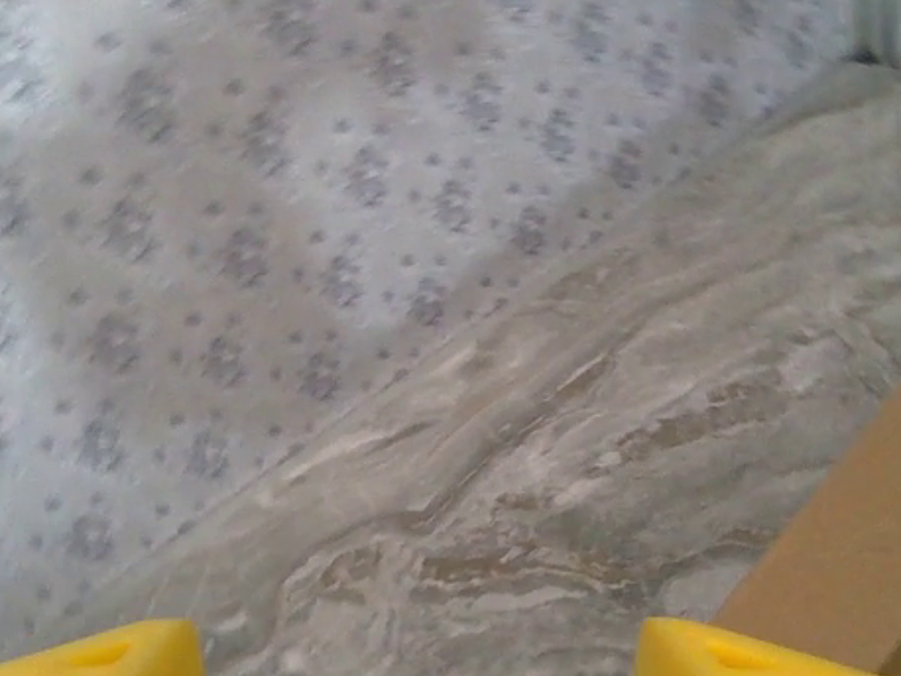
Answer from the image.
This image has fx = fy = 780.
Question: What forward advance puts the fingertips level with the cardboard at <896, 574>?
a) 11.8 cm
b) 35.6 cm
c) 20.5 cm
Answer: a) 11.8 cm

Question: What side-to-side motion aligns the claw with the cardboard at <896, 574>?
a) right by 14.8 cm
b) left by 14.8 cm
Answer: a) right by 14.8 cm

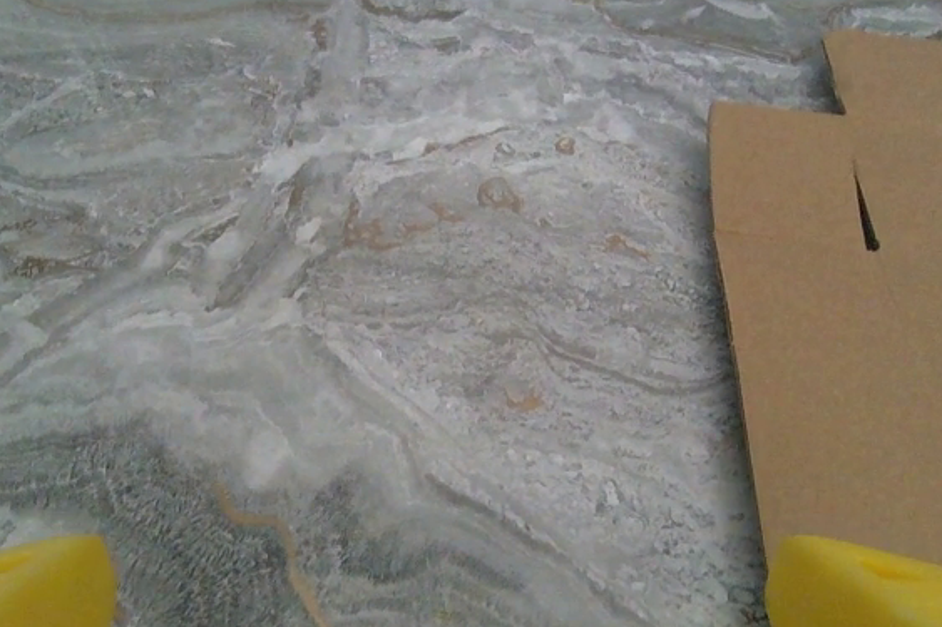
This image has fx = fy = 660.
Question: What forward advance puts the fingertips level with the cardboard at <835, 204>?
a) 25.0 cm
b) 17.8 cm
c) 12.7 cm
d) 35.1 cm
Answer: c) 12.7 cm

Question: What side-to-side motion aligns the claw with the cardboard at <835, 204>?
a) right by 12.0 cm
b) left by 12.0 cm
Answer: a) right by 12.0 cm

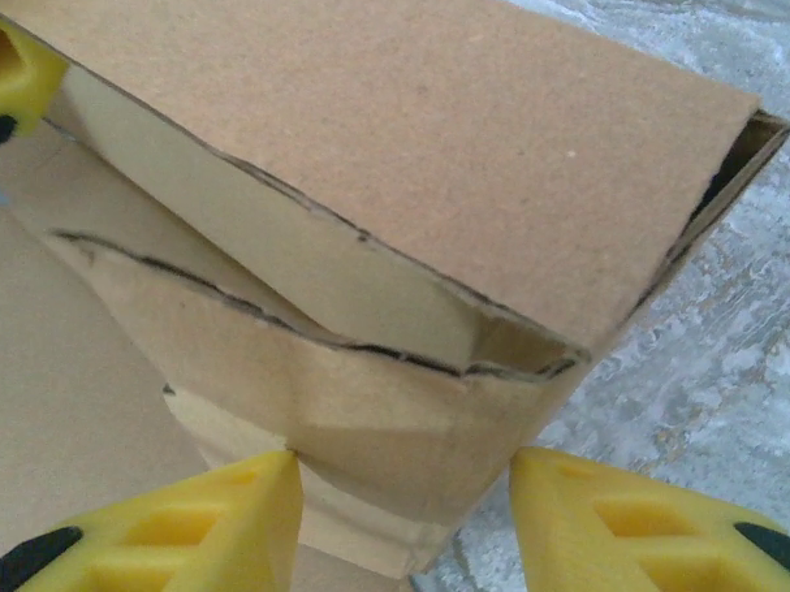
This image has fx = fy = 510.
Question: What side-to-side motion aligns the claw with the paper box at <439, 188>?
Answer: right by 0.3 cm

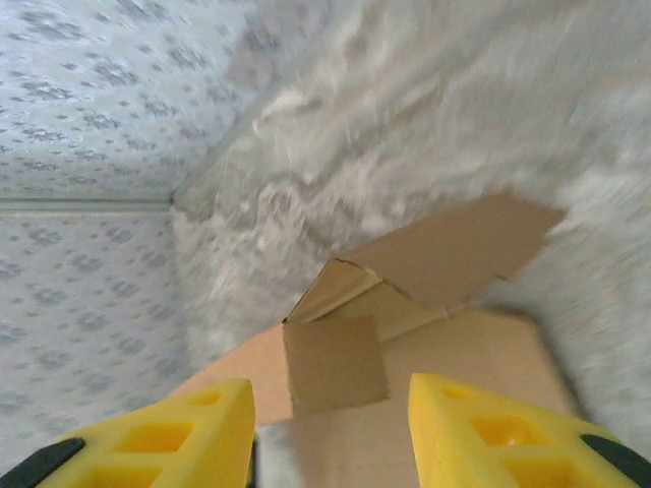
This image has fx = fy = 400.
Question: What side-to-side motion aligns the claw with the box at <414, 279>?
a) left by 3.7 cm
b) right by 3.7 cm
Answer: b) right by 3.7 cm

